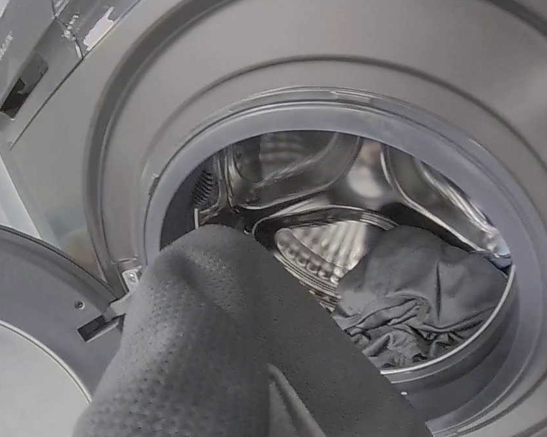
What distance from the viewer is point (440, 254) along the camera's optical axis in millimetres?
365

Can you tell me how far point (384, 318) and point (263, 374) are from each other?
332 mm

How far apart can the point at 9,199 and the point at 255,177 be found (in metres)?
1.138

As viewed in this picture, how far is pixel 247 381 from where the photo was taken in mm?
76

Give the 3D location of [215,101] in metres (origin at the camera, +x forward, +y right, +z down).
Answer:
(0.207, -0.036, -0.075)

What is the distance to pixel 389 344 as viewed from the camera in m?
0.367

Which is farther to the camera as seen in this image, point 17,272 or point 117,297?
point 117,297

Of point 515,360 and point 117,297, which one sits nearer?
point 515,360

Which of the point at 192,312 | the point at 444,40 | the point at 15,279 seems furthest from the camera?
the point at 15,279

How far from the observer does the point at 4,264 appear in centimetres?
25.8

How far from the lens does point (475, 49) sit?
138 millimetres

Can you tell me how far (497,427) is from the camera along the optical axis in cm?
22.9

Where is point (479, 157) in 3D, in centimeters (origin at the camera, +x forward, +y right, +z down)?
(15.8, 10.5, -2.9)

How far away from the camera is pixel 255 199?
0.580m

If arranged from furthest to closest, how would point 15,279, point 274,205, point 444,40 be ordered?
point 274,205 → point 15,279 → point 444,40

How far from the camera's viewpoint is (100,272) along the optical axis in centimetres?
34.1

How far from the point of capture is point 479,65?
14.1 centimetres

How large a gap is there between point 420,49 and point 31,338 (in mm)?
384

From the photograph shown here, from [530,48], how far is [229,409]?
0.183m

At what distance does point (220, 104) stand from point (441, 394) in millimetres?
311

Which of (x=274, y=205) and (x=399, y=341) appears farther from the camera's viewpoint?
(x=274, y=205)

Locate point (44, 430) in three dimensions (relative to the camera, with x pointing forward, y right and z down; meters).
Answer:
(0.280, -0.233, 0.233)

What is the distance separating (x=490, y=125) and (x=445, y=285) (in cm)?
22.9
